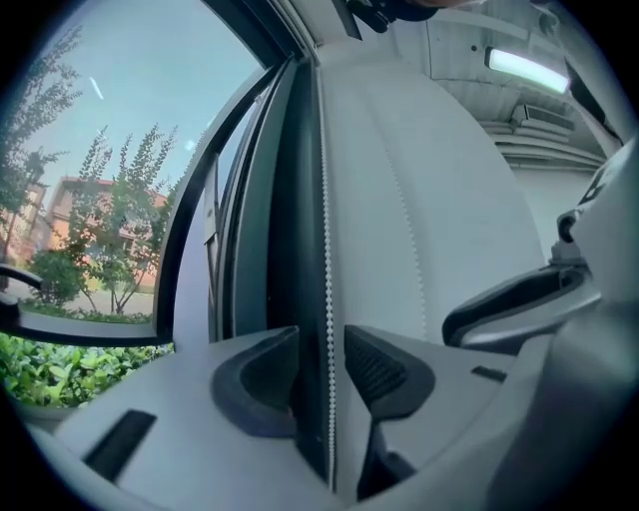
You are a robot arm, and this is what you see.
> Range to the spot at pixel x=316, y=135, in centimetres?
About 15.2 centimetres.
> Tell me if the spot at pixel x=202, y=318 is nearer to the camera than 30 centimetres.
Yes.
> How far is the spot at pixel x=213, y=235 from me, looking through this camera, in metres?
About 0.151 metres.
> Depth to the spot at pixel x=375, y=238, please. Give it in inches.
About 6.0 inches.
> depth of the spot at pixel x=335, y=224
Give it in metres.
About 0.162 metres.
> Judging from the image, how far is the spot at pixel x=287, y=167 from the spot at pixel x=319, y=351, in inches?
About 7.0 inches.
